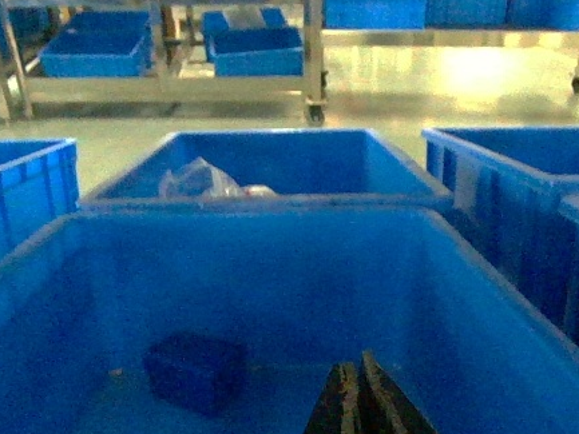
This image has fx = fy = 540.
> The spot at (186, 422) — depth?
I'd estimate 0.431 m.
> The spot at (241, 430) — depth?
I'd estimate 0.419 m.
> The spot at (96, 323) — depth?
I'd estimate 0.481 m.
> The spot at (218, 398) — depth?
I'd estimate 0.434 m.
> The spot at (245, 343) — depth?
I'd estimate 0.494 m.
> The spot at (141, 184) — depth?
I'd estimate 0.664 m.
